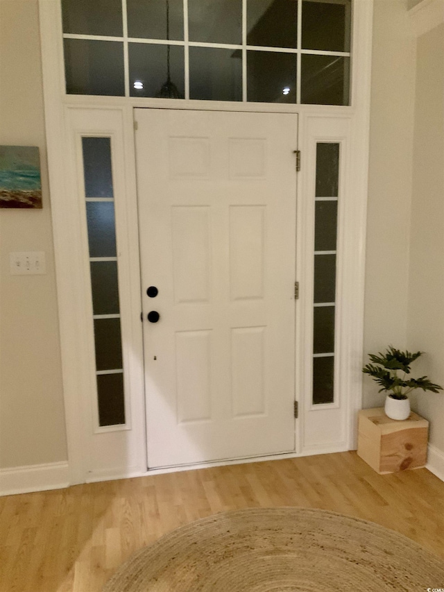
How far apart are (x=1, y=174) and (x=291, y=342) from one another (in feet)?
5.87

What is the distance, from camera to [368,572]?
203 centimetres

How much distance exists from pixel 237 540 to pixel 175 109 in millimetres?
2124

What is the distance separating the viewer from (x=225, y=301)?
279cm

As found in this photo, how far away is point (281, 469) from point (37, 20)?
8.73 ft

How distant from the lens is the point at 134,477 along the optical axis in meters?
2.79

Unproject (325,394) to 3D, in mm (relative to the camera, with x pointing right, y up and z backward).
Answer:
(636, -604, -3031)

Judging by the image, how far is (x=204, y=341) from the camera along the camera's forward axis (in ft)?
9.21

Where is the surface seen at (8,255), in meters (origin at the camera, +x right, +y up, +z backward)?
(-1.07, 0.20, -2.47)

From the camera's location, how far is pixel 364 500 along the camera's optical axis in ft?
8.38

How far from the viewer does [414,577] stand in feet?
6.57

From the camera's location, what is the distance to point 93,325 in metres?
2.65

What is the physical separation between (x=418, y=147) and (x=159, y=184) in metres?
1.50

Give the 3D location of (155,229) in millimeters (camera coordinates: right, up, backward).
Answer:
(-357, 356, -2641)

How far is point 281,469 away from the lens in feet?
9.39

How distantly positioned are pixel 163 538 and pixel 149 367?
870 mm

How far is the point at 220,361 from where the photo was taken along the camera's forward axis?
9.32 ft

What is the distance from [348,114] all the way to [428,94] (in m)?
0.44
